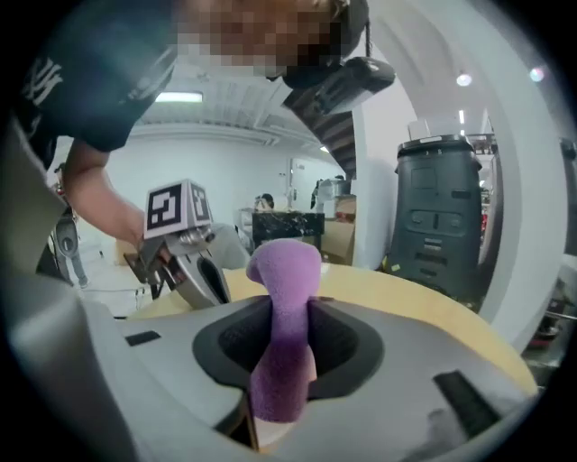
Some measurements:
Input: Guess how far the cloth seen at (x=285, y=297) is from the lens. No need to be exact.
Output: 0.1 metres
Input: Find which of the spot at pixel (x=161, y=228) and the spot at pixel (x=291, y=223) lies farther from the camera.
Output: the spot at pixel (x=291, y=223)
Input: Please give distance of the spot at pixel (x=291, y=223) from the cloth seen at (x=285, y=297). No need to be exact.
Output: 0.7 metres
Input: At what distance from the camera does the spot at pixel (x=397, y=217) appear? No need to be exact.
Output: 0.8 metres
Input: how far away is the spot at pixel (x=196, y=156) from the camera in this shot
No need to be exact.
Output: 2.4 metres
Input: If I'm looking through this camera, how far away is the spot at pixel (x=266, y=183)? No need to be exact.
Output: 3.2 metres
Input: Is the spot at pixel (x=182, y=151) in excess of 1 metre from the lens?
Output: yes
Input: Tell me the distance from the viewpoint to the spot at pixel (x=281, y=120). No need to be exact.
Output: 2.3 metres
